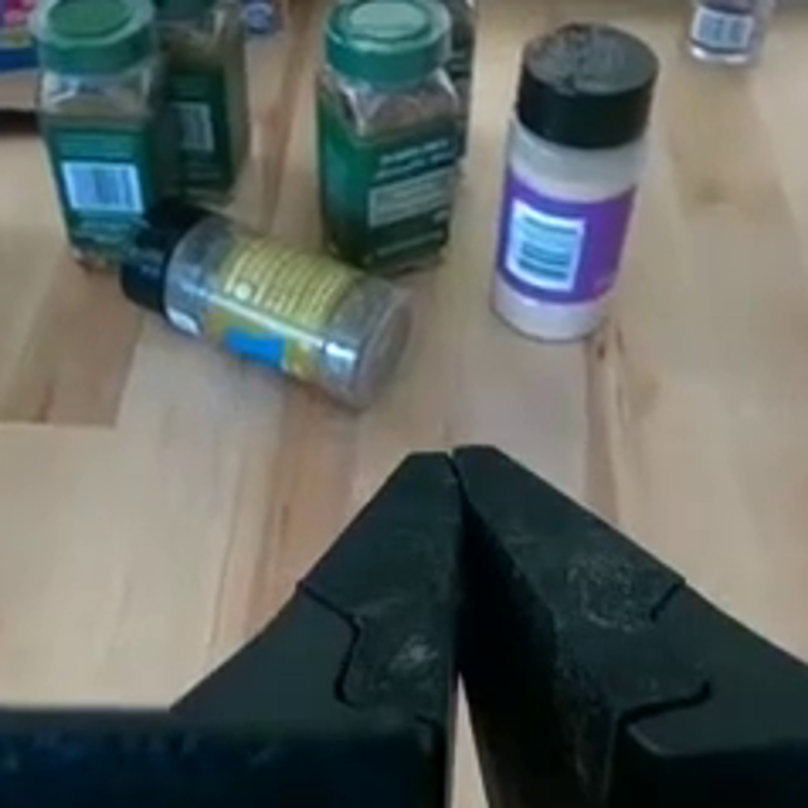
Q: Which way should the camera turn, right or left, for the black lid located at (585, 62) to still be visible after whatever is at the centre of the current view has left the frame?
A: right
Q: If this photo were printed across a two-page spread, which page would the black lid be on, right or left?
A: right
